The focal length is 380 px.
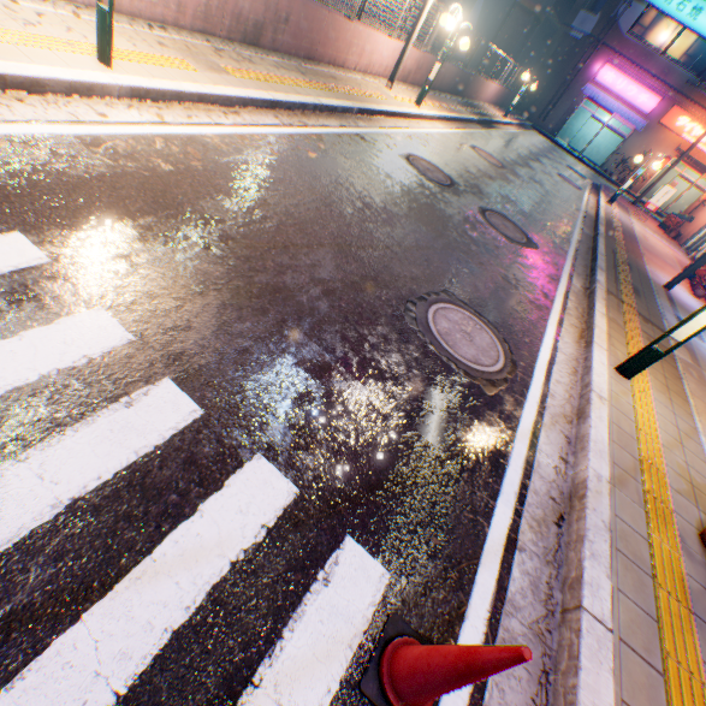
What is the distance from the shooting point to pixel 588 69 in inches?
1103

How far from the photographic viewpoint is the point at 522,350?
4888 millimetres

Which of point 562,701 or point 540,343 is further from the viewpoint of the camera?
point 540,343

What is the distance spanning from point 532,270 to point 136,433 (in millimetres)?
7091

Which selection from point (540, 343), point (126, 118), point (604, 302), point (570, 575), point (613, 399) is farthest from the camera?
point (604, 302)

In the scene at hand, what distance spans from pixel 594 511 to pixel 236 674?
2859mm

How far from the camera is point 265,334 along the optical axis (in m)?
3.05

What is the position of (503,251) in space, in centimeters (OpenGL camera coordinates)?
(276, 185, -714)

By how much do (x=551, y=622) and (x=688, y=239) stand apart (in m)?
23.4

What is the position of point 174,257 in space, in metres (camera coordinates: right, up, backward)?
(-1.47, 0.78, -3.16)

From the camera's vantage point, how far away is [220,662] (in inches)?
65.0

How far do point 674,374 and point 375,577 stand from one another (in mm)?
6496

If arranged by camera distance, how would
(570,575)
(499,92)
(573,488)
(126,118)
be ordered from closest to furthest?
(570,575) < (573,488) < (126,118) < (499,92)

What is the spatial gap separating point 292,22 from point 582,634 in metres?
10.7

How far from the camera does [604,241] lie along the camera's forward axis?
443 inches

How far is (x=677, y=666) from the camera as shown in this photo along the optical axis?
2464mm

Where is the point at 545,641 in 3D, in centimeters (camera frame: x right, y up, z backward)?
(119, -179, -239)

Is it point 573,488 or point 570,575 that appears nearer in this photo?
point 570,575

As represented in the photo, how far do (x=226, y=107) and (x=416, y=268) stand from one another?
3699mm

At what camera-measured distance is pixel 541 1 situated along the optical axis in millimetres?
24469

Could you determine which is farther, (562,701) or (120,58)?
(120,58)

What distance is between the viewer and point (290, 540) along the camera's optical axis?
6.93ft

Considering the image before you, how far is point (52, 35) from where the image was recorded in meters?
4.30
